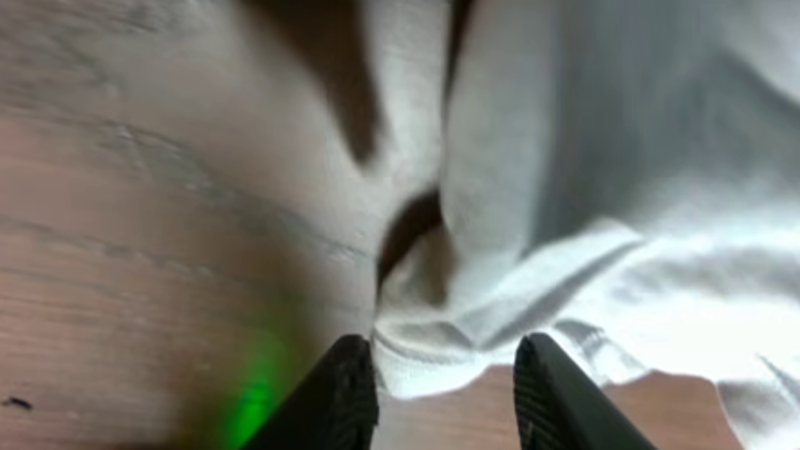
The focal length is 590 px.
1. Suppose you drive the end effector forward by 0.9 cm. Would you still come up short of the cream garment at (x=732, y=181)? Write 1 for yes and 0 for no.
1
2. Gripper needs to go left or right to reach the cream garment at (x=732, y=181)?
right
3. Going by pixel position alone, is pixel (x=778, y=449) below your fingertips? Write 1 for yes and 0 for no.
1
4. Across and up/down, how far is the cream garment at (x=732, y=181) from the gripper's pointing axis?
5.3 cm to the right / 2.1 cm up
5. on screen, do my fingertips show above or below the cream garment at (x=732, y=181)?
below
